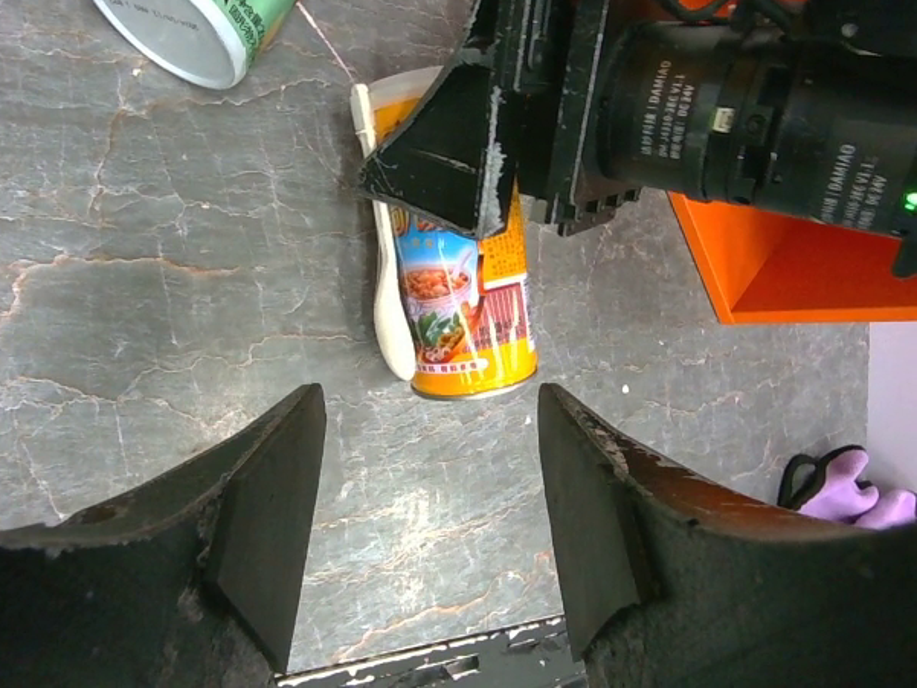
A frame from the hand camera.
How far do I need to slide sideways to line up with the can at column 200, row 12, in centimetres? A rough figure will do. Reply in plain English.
The left/right gap between the gripper fingers and the can at column 200, row 12 measures 8 centimetres to the left.

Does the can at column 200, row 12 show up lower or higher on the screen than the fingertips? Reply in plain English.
The can at column 200, row 12 is higher in the shot.

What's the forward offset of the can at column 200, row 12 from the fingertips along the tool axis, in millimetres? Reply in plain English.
The along-axis distance from the fingertips to the can at column 200, row 12 works out to 128 millimetres.

